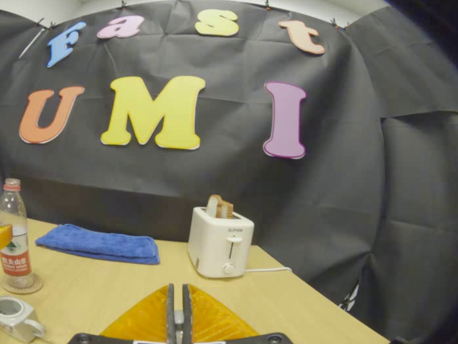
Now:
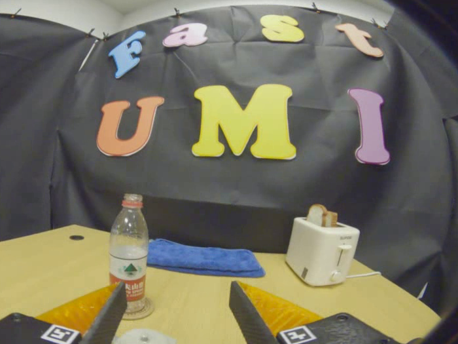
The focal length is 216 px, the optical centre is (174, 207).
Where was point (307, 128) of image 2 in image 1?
[216, 119]
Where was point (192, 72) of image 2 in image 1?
[114, 63]
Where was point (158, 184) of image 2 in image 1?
[69, 171]
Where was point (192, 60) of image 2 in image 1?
[117, 51]
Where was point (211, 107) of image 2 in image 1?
[123, 97]
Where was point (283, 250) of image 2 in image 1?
[186, 239]
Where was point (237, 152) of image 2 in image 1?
[142, 141]
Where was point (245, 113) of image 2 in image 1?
[155, 103]
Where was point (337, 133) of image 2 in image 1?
[246, 126]
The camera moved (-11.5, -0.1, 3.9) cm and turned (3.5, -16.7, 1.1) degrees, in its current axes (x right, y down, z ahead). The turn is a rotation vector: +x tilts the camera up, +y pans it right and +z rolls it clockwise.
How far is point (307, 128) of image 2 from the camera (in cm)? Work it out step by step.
Match in image 1: (216, 119)
Lens distortion: too large to triangulate
Depth: about 55.8 cm
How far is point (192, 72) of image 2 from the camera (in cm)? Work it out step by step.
Match in image 1: (114, 63)
Lens distortion: too large to triangulate
Depth: about 71.1 cm
